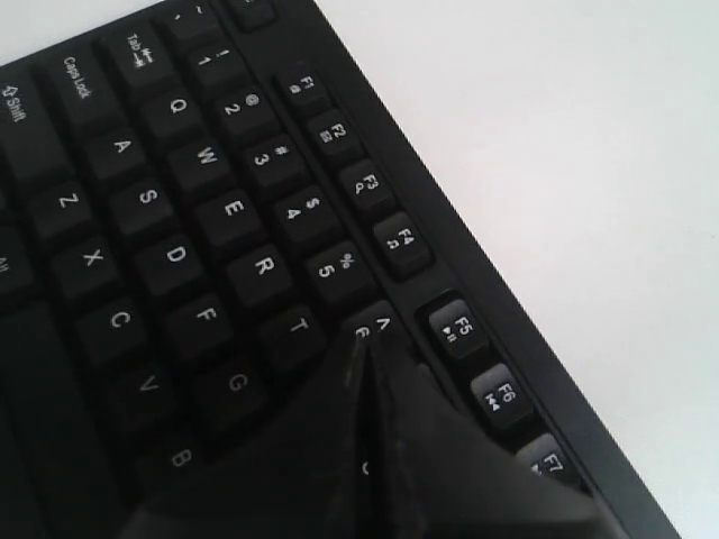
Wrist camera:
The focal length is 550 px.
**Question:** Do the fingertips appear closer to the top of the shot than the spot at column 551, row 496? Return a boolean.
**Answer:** True

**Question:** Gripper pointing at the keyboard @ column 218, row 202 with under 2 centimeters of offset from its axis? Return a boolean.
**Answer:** False

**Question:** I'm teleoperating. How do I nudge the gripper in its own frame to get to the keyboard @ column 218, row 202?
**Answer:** 4.0 centimeters to the left, 3.1 centimeters up, 4.9 centimeters forward

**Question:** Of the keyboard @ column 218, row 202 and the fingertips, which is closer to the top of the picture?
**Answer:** The keyboard @ column 218, row 202

